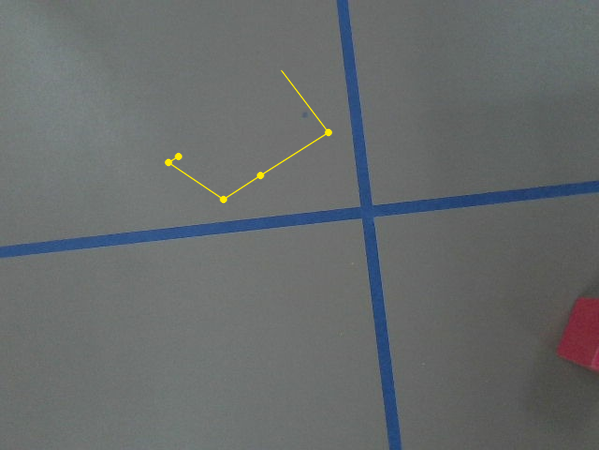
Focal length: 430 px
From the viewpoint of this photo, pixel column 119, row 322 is 37.5 centimeters away.
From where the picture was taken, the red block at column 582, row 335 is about 33.3 centimeters away.
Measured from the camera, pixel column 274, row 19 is 39.0 centimeters away.
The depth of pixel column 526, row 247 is 36.1 centimeters.
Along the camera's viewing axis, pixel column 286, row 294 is 36.9 centimeters out.
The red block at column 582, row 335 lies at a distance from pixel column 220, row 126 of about 33.9 centimeters.
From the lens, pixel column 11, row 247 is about 38.7 centimeters away.
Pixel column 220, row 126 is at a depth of 38.4 centimeters.
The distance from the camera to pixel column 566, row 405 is 34.8 centimeters.
